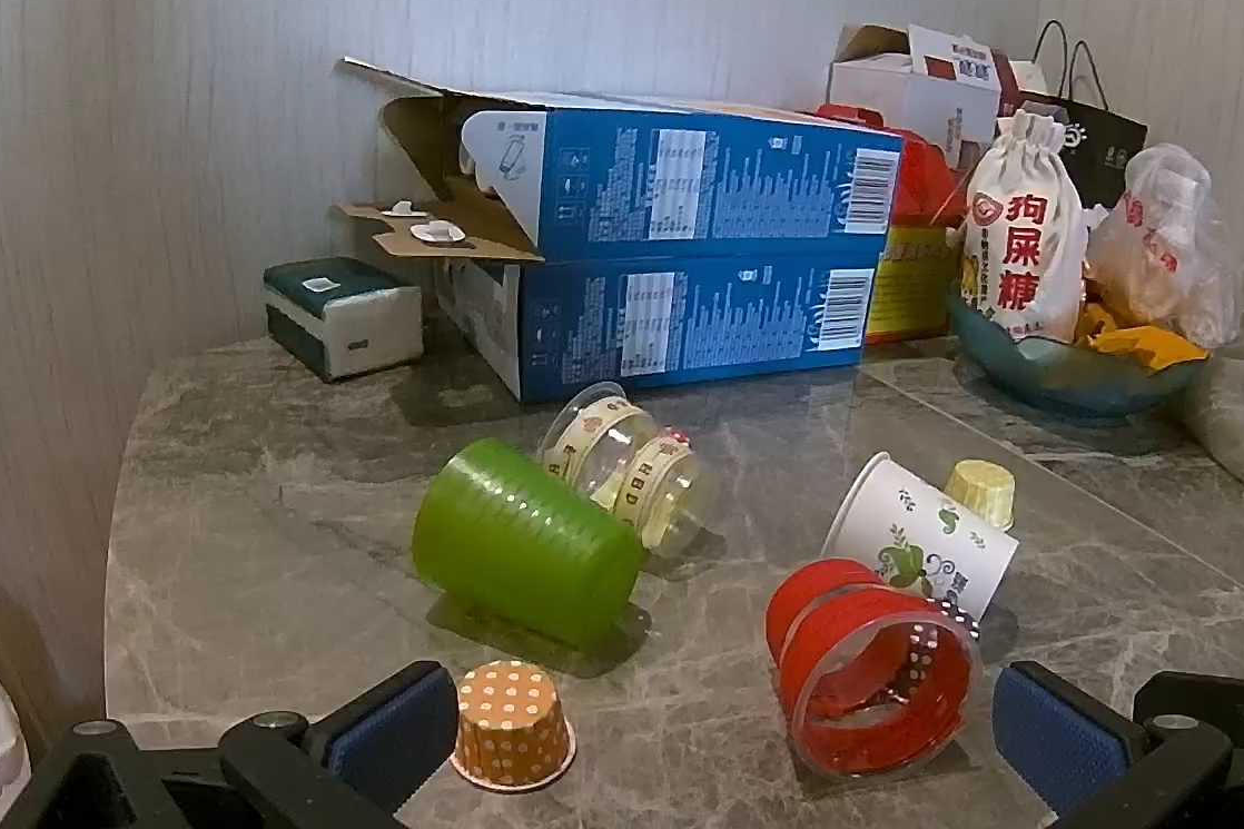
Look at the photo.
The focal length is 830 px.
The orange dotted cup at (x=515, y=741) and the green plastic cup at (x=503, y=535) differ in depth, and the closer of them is the orange dotted cup.
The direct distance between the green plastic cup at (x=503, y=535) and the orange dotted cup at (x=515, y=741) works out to 3.7 inches.
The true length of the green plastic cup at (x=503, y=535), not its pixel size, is 3.9 inches.
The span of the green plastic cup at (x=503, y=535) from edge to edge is 2.5 inches.
